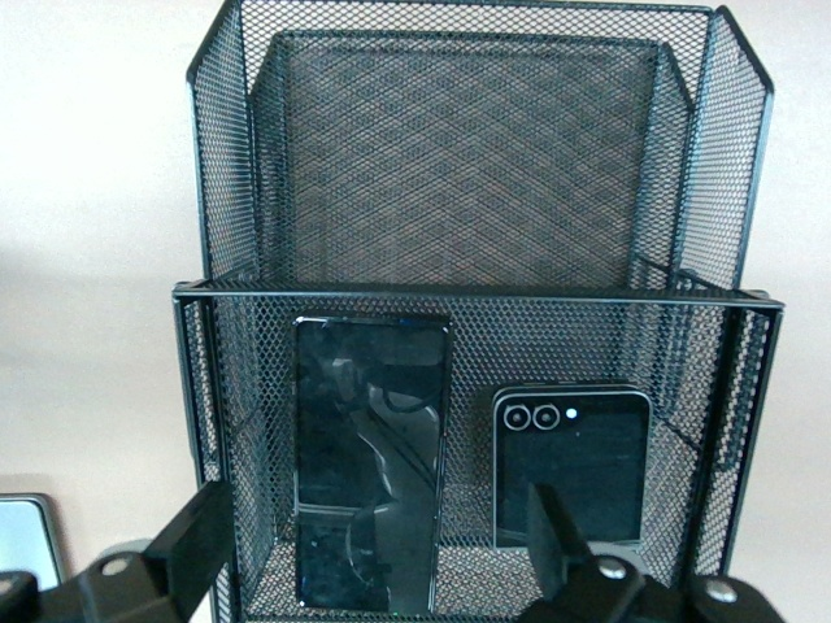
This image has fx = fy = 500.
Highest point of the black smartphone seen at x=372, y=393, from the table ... 136 mm
